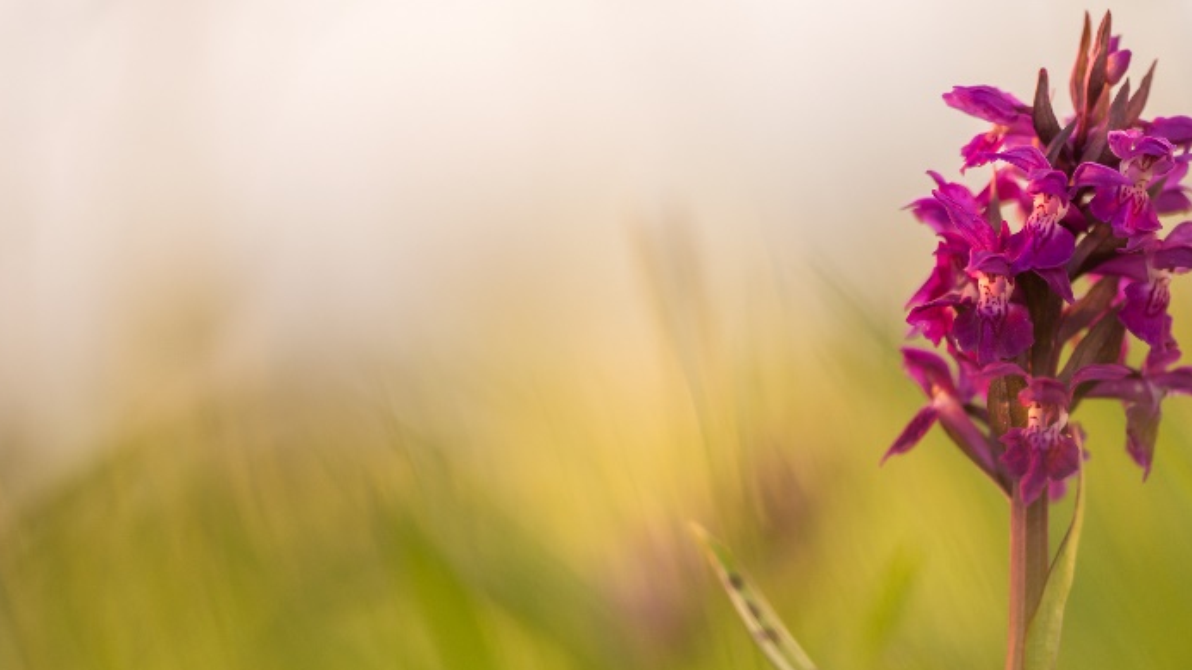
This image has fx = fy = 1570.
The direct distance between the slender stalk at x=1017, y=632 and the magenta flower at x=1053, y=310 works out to 5.1 centimeters.
